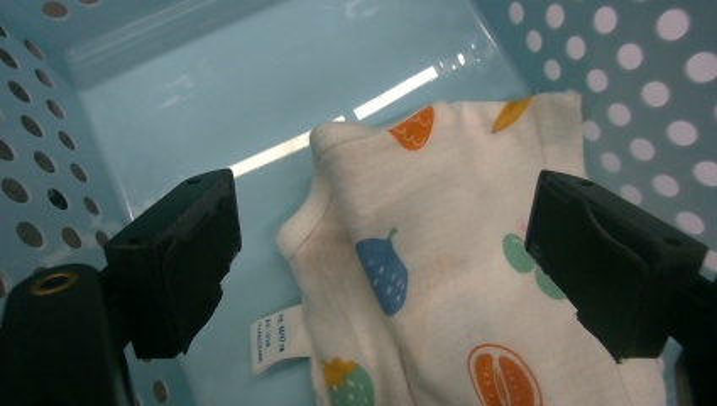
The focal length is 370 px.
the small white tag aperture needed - 0.9 in
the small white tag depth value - 5.6 in
